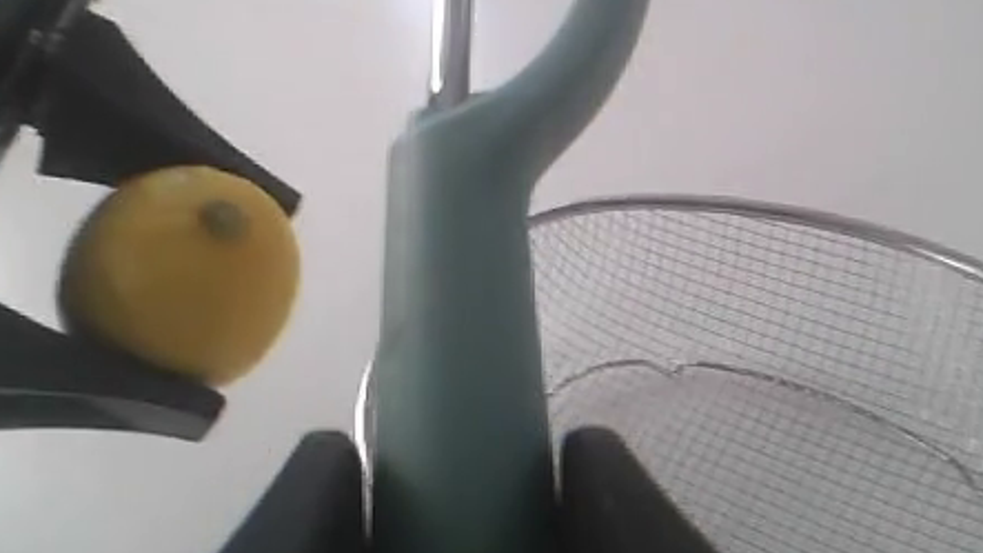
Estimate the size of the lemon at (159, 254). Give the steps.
Physical span ≈ 5.7 cm
Endpoints: (87, 221), (287, 313)
Span in the image = √((287 - 87)² + (313 - 221)²) = 220 px
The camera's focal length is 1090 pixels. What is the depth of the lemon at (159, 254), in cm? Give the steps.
Distance from the camera = focal length × physical span / span in the image = 1090 × 5.7 / 220 = 28.2 cm
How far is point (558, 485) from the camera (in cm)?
10.8
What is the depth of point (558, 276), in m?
0.502
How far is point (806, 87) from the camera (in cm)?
59.9
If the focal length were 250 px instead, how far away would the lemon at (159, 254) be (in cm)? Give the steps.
Distance from the camera = focal length × physical span / span in the image = 250 × 5.7 / 220 = 6.5 cm
